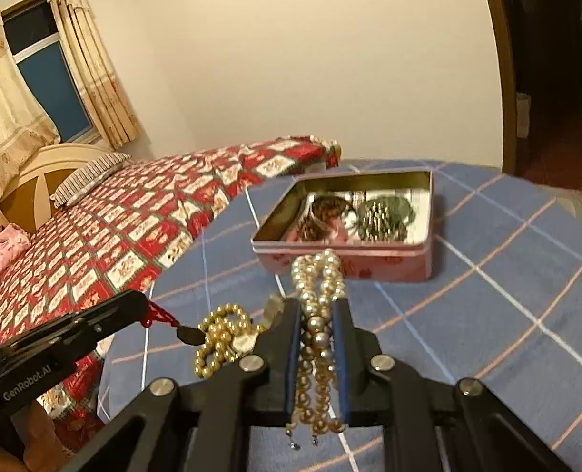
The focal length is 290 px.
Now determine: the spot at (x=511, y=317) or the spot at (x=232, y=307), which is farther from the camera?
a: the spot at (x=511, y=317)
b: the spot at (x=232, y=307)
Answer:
b
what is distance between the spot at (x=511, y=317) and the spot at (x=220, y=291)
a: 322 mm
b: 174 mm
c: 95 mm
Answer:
a
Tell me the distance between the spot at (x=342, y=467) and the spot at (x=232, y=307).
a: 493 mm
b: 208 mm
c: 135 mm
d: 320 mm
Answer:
b
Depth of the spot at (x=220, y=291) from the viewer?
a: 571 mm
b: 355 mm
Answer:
b
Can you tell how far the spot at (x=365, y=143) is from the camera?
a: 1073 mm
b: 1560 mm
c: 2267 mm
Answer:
b
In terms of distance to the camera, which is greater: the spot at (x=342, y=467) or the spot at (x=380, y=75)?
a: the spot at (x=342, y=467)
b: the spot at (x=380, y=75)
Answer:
b
